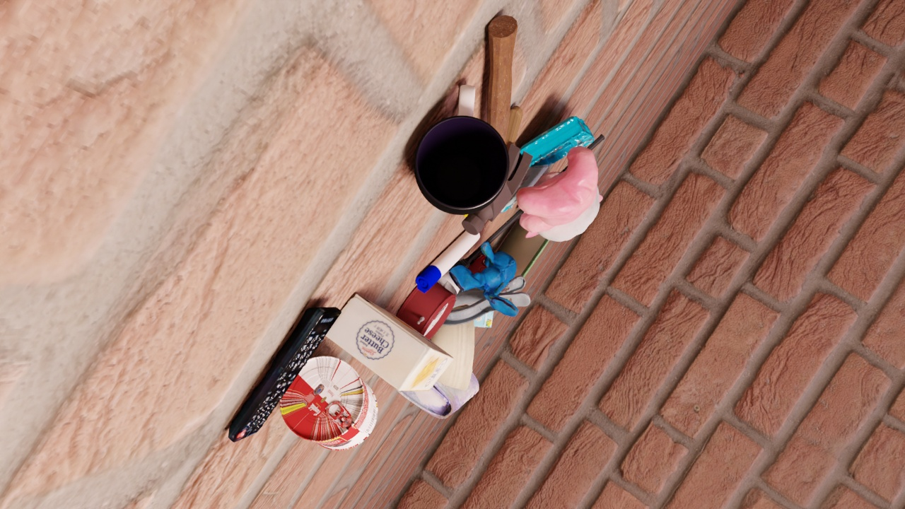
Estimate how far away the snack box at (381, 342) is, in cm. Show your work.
Endpoints: (340, 311), (436, 382)
Actual size ≈ 14.2 cm
Apparent size = √((436 − 340)² + (382 − 311)²) = 119 px
Focal length ≈ 650 px
Distance = focal length × actual size ÷ apparent size = 650 × 14.2 ÷ 119 = 77.6 cm
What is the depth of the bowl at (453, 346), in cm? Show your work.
Endpoints: (452, 324), (452, 388)
Actual size ≈ 11.2 cm
Apparent size = 388 − 324 = 64 px
Distance = focal length × actual size ÷ apparent size = 650 × 11.2 ÷ 64 = 113.7 cm
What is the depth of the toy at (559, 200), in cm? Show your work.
Endpoints: (571, 149), (571, 239)
Actual size ≈ 13.3 cm
Apparent size = 239 − 149 = 90 px
Distance = focal length × actual size ÷ apparent size = 650 × 13.3 ÷ 90 = 96.1 cm
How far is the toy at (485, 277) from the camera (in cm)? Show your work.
Endpoints: (450, 272), (517, 308)
Actual size ≈ 11.6 cm
Apparent size = √((517 − 450)² + (308 − 272)²) = 76 px
Distance = focal length × actual size ÷ apparent size = 650 × 11.6 ÷ 76 = 99.2 cm
